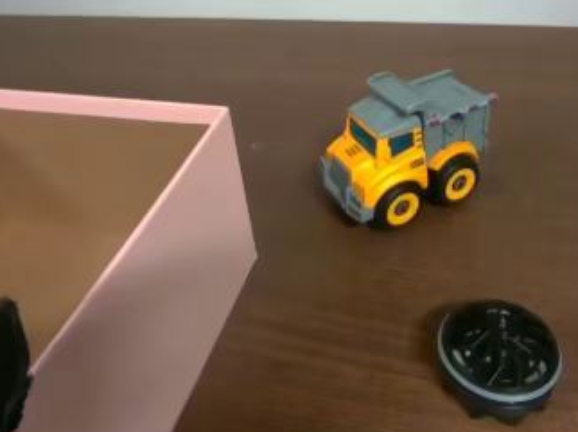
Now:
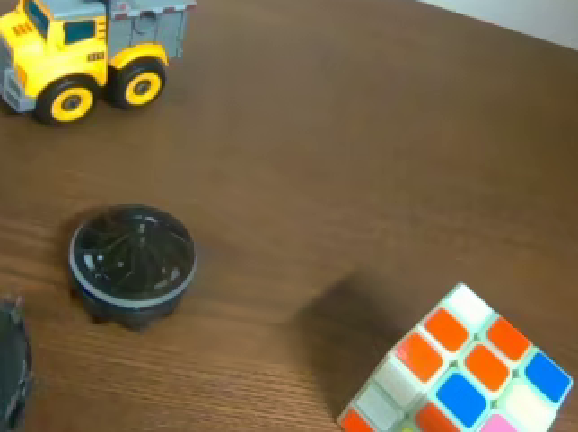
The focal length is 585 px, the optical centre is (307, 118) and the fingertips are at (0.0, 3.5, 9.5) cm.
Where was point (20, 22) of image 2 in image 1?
[350, 145]
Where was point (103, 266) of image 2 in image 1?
[472, 361]
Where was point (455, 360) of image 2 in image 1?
out of view
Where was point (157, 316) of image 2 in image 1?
[531, 410]
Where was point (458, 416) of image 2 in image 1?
out of view
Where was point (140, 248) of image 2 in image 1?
[505, 342]
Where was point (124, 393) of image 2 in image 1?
out of view
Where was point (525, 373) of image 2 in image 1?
out of view
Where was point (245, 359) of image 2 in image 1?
out of view
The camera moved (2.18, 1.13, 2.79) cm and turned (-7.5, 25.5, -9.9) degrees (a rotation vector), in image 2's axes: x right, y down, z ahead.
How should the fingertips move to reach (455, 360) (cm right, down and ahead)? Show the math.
In image 1: out of view, so can't triangulate
Depth ≈ 21.3 cm
Right of the camera = (x - centre x) × depth / focal length = (455 - 307) × 21.3 / 585 = 5.4 cm
Down from the camera = (y - centre y) × depth / focal length = (360 - 118) × 21.3 / 585 = 8.8 cm
Offset = (right, down, depth) - fingertips = (5.4, 8.8, 21.3) - (0.0, 3.5, 9.5) = (5.4, 5.3, 11.8) cm
Would the fingertips close on that exact spot? no
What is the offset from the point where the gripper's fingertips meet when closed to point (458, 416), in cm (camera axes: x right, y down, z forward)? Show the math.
In image 1: out of view, so can't triangulate
Depth ≈ 19.5 cm
Right of the camera ≈ 5.1 cm
Down from the camera ≈ 10.1 cm
Offset = (right, down, depth) - fingertips = (5.1, 10.1, 19.5) - (0.0, 3.5, 9.5) = (5.1, 6.6, 10.0) cm
Would the fingertips close on that exact spot? no
